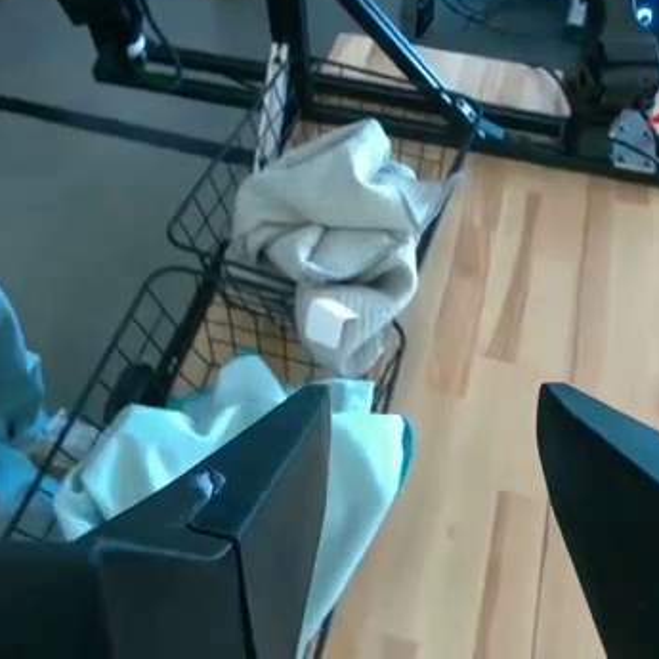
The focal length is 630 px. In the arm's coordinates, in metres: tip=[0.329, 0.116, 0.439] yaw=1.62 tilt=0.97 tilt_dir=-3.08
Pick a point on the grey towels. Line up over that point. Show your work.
Grey towels: at (339, 209)
Going straight down, the gripper lands: below the picture
Gap right in the picture ≈ -0.060 m
Gap up in the picture ≈ 0.330 m
Picture right, in the arm's axes = (cos(yaw), sin(yaw)) = (cos(1.62), sin(1.62)) = (-0.049, 0.999)
Picture up, in the arm's axes = (-sin(yaw), cos(yaw)) = (-0.999, -0.049)
Move = gap right × picture right + gap up × picture up = -0.060 × (-0.049, 0.999) + 0.330 × (-0.999, -0.049) = (-0.327, -0.076) m
Target = tip + move = (0.329, 0.116) + (-0.327, -0.076) = (0.002, 0.040) m
Distance to move = √((-0.327)² + (-0.076)²) = 0.336 m
Already lined up (within 0.02 m)? 0.336 ≥ 0.02, so no
